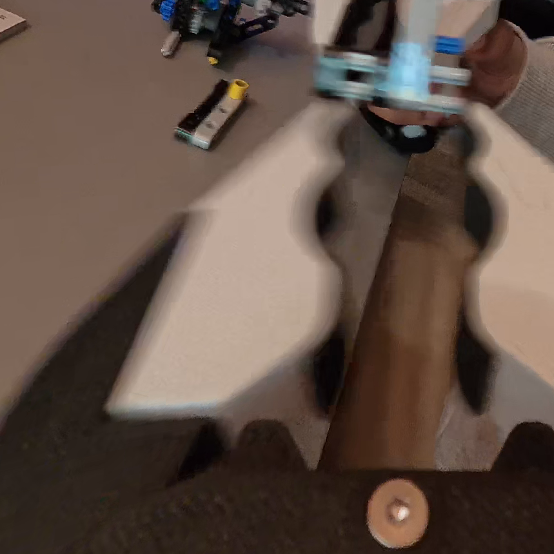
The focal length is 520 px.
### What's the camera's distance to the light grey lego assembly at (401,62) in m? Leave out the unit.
0.128

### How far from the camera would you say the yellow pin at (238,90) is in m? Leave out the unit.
0.266

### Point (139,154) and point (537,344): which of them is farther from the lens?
point (139,154)

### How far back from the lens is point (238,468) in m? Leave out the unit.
0.065

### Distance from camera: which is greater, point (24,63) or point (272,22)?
point (272,22)

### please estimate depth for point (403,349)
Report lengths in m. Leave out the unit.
0.222

